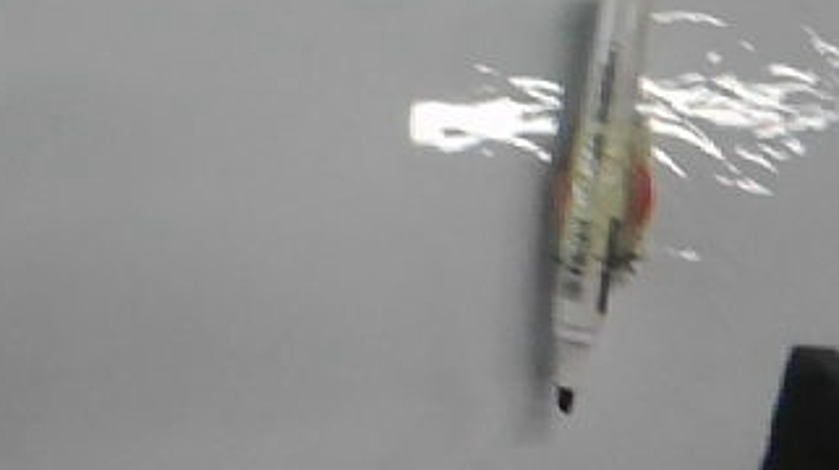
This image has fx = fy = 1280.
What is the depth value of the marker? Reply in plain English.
36.6cm or so.

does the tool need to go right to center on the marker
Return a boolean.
true

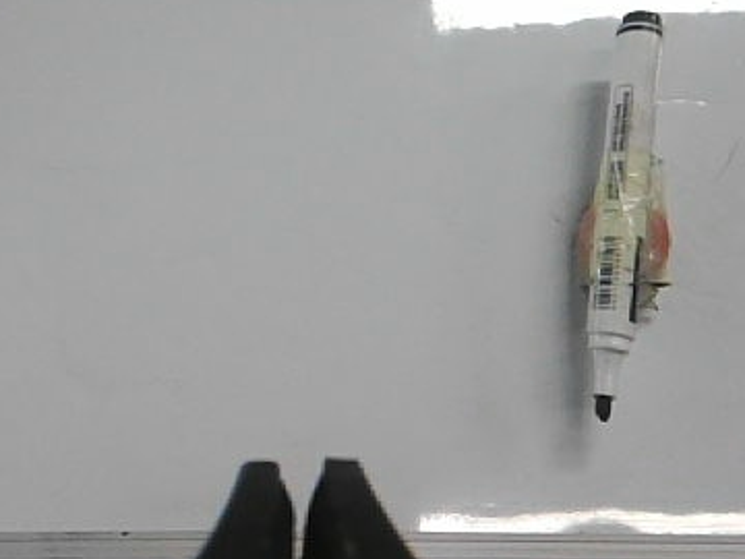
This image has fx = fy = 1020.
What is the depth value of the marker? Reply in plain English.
32.0cm or so.

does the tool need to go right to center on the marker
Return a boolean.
true

